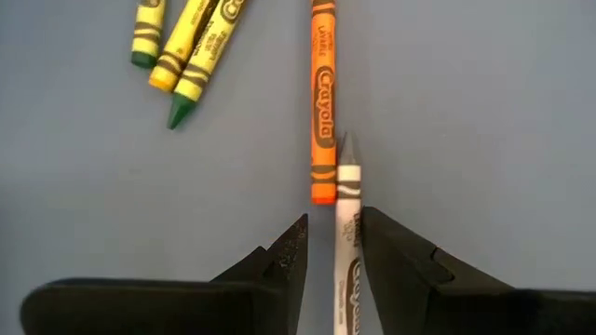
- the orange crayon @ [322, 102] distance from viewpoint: 4.1 inches
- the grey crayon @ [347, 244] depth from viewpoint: 4.0 inches
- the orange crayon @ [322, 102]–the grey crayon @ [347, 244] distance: 1.9 inches
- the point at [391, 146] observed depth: 4.3 inches
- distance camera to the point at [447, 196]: 4.3 inches
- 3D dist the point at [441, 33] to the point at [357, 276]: 3.7 inches
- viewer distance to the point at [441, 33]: 4.4 inches
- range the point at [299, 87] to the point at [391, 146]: 1.6 inches
